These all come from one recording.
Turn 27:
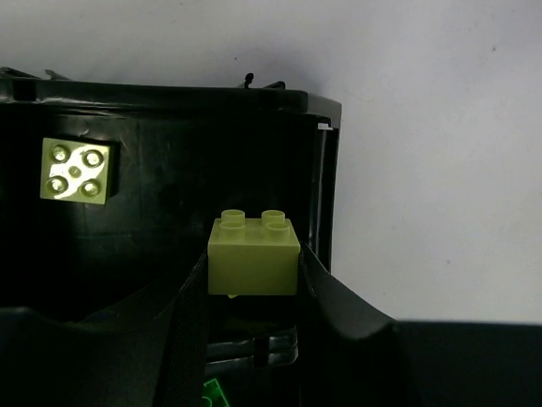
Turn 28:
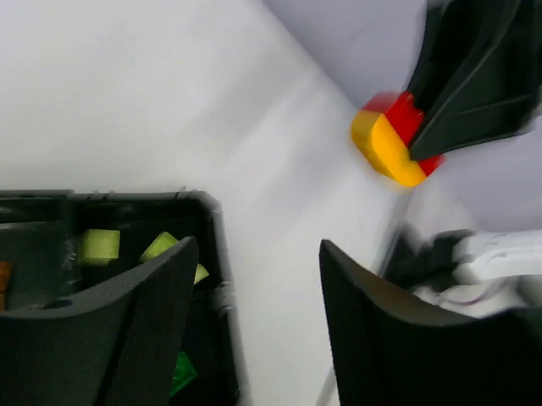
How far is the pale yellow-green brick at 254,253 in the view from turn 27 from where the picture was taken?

It's about 123mm away.

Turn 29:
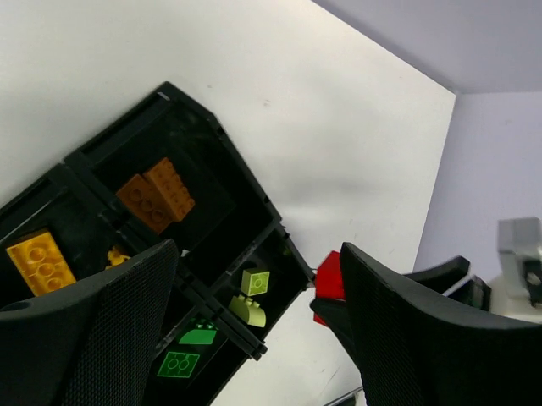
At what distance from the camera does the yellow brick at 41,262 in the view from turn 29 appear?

I'd estimate 286mm.

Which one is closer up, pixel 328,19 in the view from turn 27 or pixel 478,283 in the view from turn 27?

Pixel 328,19 in the view from turn 27, it seems.

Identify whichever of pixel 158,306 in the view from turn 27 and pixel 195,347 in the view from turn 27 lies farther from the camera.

It would be pixel 195,347 in the view from turn 27.

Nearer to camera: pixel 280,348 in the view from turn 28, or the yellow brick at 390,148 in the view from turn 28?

The yellow brick at 390,148 in the view from turn 28 sits closer.

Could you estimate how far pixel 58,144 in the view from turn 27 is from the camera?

Roughly 183mm from the viewpoint.

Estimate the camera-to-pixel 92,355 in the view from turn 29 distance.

The depth is 80mm.

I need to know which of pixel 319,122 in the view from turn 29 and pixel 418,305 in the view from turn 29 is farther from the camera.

Pixel 319,122 in the view from turn 29 lies farther out.

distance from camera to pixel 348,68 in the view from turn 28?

Maybe 675mm.

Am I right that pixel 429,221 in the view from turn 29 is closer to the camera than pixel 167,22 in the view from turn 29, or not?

no

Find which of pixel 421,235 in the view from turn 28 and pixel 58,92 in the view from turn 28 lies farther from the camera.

I think pixel 421,235 in the view from turn 28.

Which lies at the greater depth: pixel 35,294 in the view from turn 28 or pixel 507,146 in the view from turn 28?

My answer is pixel 507,146 in the view from turn 28.

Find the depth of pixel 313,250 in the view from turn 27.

It's about 210mm away.

